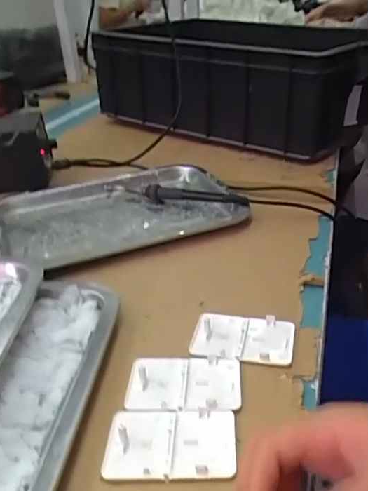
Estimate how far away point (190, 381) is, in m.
0.365
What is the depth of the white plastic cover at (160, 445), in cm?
32.4
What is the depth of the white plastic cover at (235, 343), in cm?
41.1
